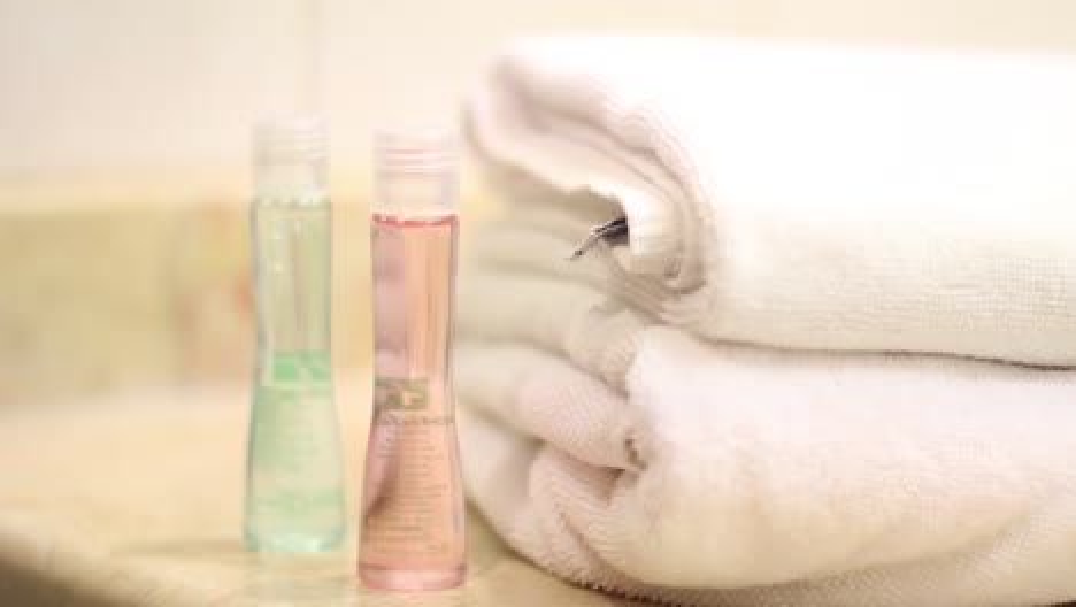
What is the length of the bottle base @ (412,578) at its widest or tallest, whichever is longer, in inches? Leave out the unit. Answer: 1.0
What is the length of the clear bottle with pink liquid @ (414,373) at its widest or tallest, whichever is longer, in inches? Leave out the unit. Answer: 4.2
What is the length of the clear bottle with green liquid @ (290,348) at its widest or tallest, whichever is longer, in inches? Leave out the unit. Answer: 4.2
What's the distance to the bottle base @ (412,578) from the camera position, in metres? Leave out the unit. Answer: 0.696
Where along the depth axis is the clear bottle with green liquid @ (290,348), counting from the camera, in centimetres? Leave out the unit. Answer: 73.9
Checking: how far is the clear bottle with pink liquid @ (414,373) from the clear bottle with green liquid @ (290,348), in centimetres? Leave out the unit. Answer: 5.8
